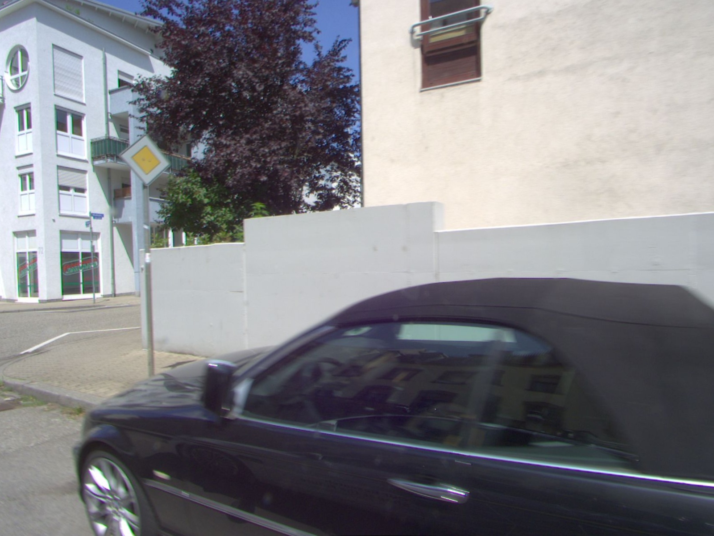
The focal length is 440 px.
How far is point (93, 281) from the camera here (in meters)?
23.5

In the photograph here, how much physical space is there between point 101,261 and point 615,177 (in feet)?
81.1

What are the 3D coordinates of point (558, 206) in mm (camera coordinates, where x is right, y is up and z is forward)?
(2854, 841, 6042)

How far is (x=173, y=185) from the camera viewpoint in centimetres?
938

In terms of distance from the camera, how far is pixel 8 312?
1686 centimetres

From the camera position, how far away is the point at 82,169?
23.0 metres

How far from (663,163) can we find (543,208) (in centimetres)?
152

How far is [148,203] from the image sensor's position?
2419 centimetres

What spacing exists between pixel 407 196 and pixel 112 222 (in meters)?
22.0

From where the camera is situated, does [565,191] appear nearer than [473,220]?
Yes

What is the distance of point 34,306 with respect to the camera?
1888 cm

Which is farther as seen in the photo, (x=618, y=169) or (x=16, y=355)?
(x=16, y=355)

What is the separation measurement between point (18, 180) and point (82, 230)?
3.59 meters

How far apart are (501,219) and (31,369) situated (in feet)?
24.4

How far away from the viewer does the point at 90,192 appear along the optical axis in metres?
23.3

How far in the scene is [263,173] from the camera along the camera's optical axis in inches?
338

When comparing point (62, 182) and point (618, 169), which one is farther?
point (62, 182)

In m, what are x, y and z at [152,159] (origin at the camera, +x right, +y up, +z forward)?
(-2.37, 1.22, 5.27)

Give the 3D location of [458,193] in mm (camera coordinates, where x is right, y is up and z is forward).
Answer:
(1587, 1105, 6714)

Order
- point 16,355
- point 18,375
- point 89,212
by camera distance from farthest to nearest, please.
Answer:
point 89,212 → point 16,355 → point 18,375

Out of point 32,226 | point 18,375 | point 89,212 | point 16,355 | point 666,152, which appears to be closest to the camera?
point 666,152

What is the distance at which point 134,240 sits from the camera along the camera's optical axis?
23659 millimetres

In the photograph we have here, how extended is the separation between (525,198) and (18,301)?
79.0 feet
